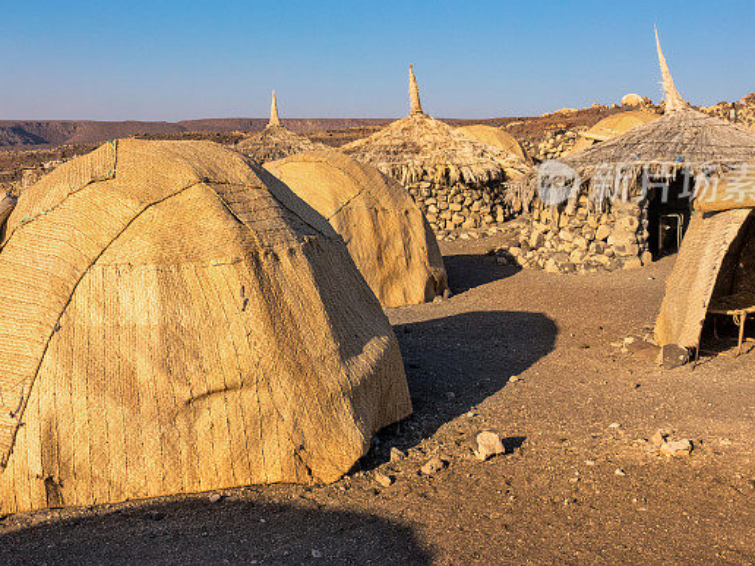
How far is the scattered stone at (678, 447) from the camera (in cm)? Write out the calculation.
Edge pixels: (659, 449), (693, 446)
Actual size: about 25.4 cm
Size in pixels = sqrt((693 - 659)^2 + (449 - 446)^2) = 34 px
Focal length: about 780 px
Depth = focal length * actual size / size in pixels = 780 * 25.4 / 34 = 582.7 cm
